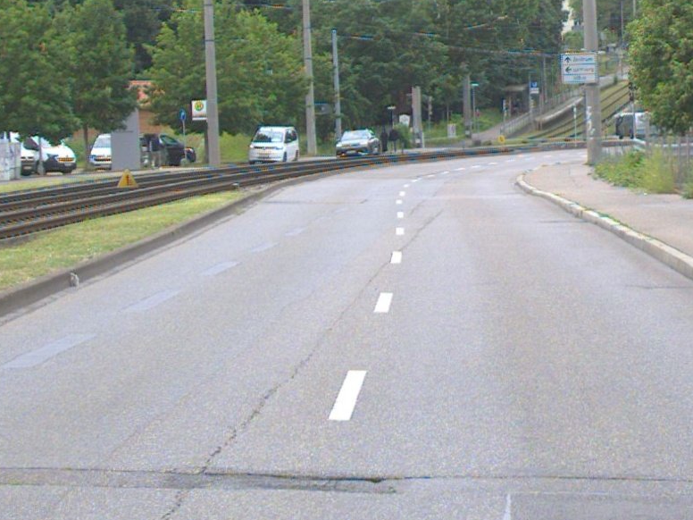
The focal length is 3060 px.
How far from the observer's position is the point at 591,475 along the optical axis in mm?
13566

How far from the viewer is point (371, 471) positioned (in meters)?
13.8

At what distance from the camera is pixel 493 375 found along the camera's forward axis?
741 inches

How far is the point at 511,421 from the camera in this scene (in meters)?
16.0

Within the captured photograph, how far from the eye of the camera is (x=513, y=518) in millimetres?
12170

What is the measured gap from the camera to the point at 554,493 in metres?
13.2
